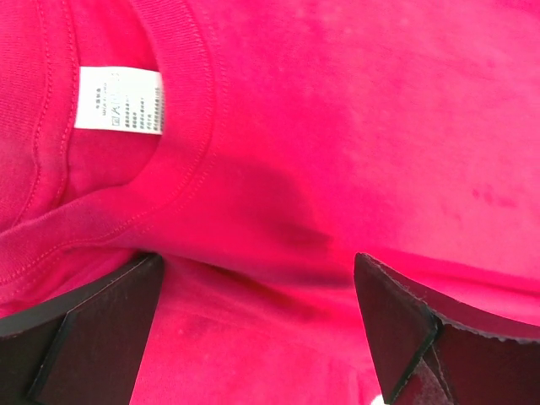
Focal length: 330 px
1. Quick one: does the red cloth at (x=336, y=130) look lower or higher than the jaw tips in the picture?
The red cloth at (x=336, y=130) is higher in the picture.
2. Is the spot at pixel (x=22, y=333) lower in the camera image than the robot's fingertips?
Yes.
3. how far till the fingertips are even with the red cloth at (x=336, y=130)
The red cloth lies ahead of the gripper tips, along the gripper axis, by 1.8 inches.
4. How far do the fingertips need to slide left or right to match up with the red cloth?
The side offset from the fingertips to the red cloth works out to 1.4 inches to the right.
